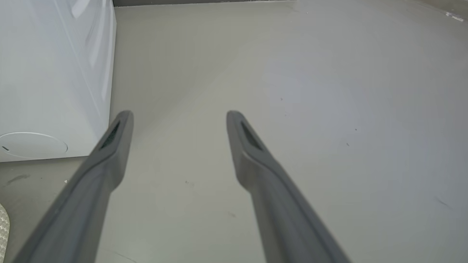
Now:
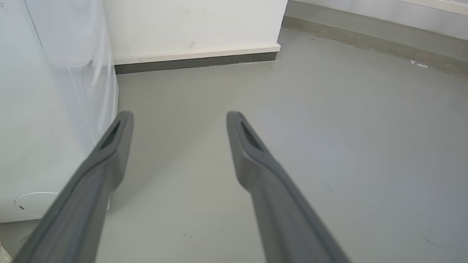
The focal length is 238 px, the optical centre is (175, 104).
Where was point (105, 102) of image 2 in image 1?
[99, 34]
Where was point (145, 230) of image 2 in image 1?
[144, 176]
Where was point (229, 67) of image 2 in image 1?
[244, 4]
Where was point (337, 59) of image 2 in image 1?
[367, 4]
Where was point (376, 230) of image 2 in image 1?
[391, 190]
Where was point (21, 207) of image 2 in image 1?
[4, 147]
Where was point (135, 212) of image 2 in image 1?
[133, 158]
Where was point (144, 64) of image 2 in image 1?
out of view
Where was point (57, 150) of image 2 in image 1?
[36, 83]
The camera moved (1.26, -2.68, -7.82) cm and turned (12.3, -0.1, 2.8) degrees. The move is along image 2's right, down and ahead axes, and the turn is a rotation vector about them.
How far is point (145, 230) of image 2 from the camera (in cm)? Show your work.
Same point in image 1: (144, 176)
Lens distortion: small
Corrected for the turn = (144, 176) rotated by (-12.3, 0.1, -2.8) degrees = (147, 238)
Shift in y = 238 - 230 = 8 px, too small to triangulate
Depth by eye ≈ 52.3 cm
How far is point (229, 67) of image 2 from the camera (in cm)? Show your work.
Same point in image 1: (244, 4)
Lens distortion: small
Corrected for the turn = (244, 4) rotated by (-12.3, 0.1, -2.8) degrees = (237, 57)
Shift in y = 57 - 67 = -10 px
Pixels from centre = 57 - 104 = -47 px
Depth = (focal length · move down - pixels from centre · move ahead) / shift = (238 · (-2.68) - (-47) · (-7.82)) / (-10) = (-637.84 - 367.54) / (-10) = -1005.38 / (-10) = 100.5 cm
